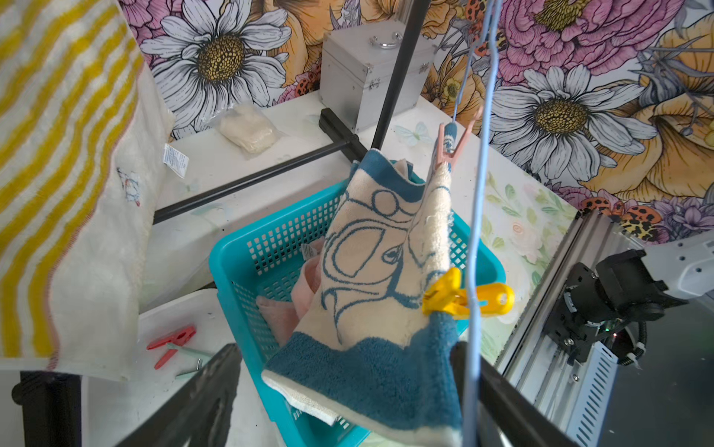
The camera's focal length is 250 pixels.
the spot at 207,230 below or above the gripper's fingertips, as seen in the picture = above
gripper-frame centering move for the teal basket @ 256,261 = left by 0.14 m; down by 0.14 m
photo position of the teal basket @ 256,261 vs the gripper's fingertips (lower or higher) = higher
